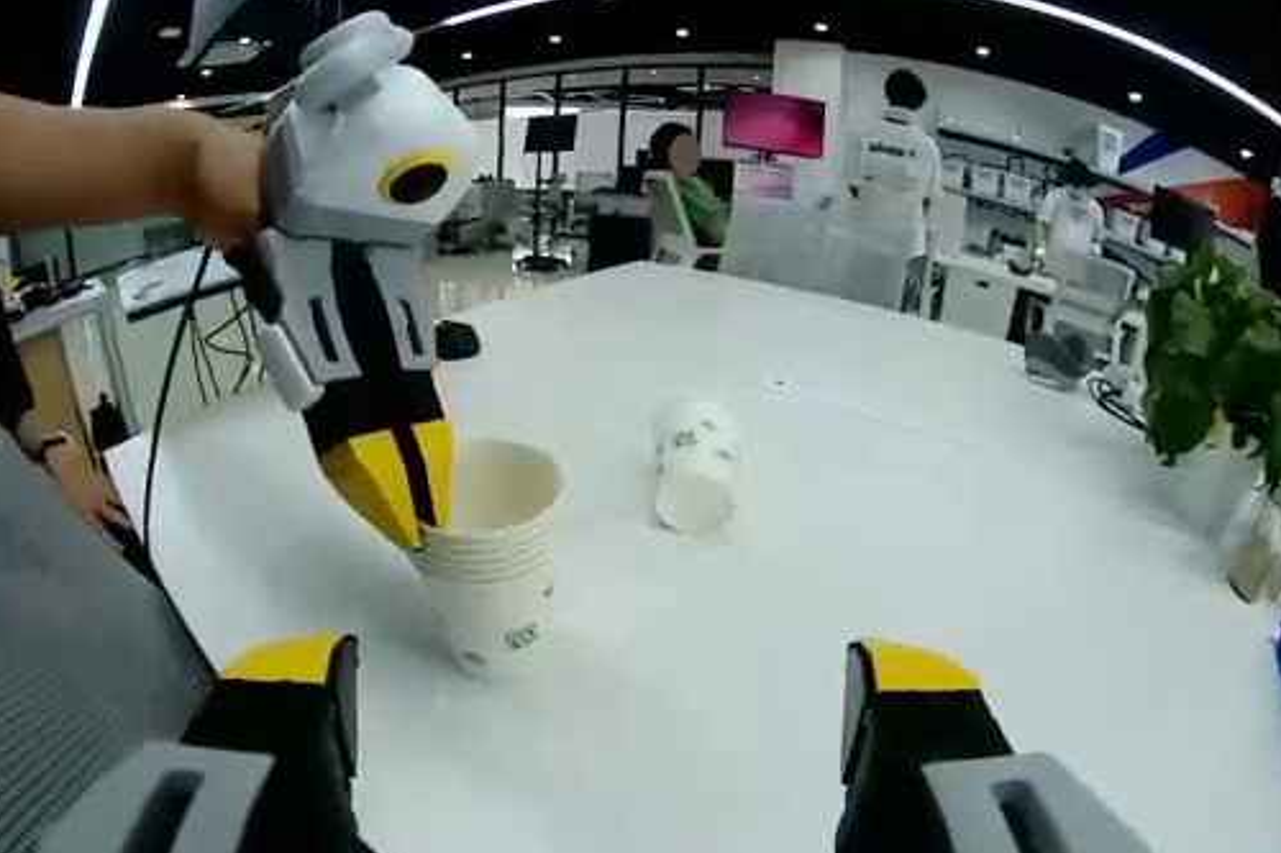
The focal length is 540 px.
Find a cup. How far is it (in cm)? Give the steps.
Pixel: (700, 444)
Opposite edges: (696, 398), (696, 534)
Size in the image = 534 − 398 = 136 px
True size ≈ 10.0 cm
Distance from the camera = focal length × true size / size in the image = 540 × 10.0 / 136 = 39.7 cm
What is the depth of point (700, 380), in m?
0.634
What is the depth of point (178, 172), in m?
0.178
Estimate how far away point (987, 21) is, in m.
2.863
